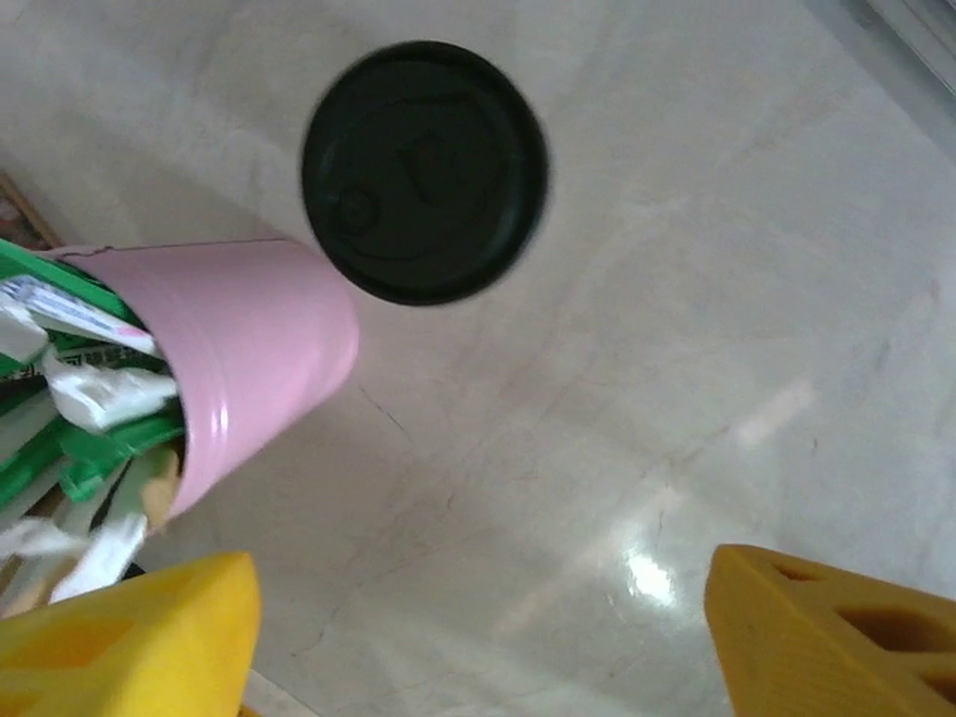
If I nudge the black lid closer to the pink cup, which way does it travel in the photo, right or left?
Left

If you number the objects in this photo along a horizontal line so that the pink cup gets a smaller number than the black lid, do you start counting from the right or left?
Left

If the picture were flipped upside down, would the black lid be above the pink cup?
No

